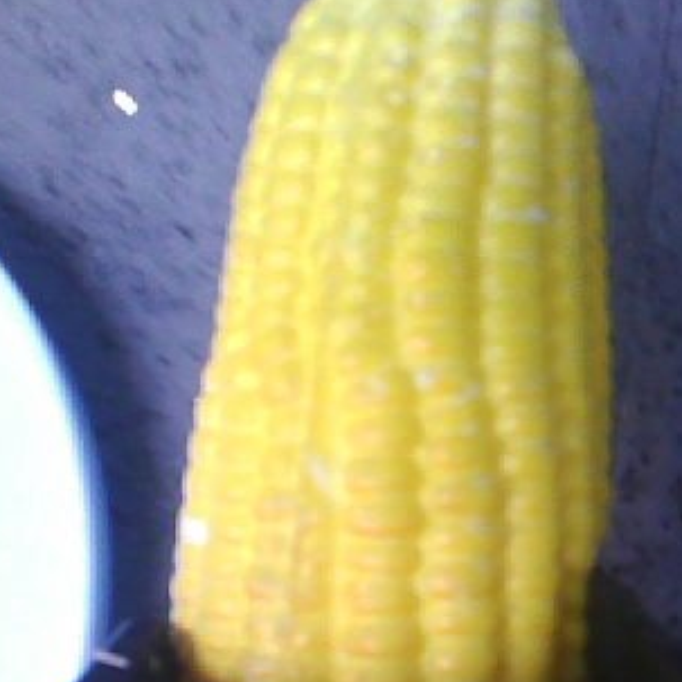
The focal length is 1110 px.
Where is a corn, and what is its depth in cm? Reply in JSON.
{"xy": [395, 509], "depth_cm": 9.6}
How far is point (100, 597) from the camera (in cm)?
19.9
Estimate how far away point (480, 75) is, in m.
0.112
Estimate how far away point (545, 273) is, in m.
0.108
